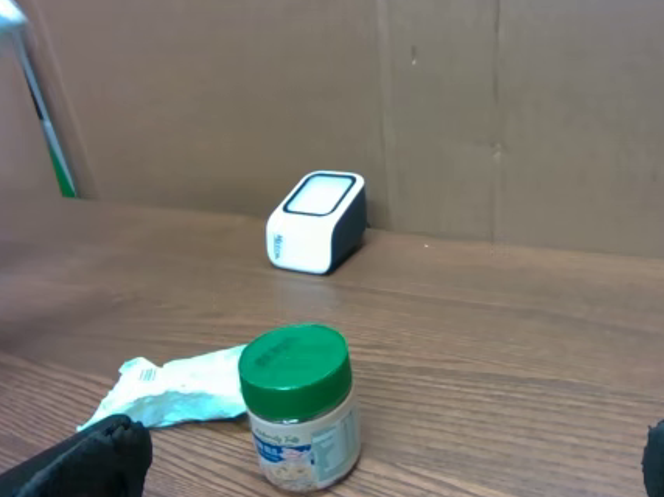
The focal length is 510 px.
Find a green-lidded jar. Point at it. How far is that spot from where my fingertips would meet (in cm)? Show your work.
Where the fingertips would meet: at (405, 445), depth ~ 9.5 cm
Green-lidded jar: at (294, 365), depth ~ 29.2 cm
Ahead = object depth - fingertip depth = 29.2 - 9.5 = 19.7 cm
Right of the fingertips ~ -6.4 cm
Down from the fingertips ~ 2.6 cm
Distance = sqrt(ahead**2 + right**2 + down**2) = sqrt(19.7**2 + (-6.4)**2 + 2.6**2) = 20.9 cm
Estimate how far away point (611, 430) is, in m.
0.344
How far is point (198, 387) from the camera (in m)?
0.363
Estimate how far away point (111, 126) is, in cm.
87.8
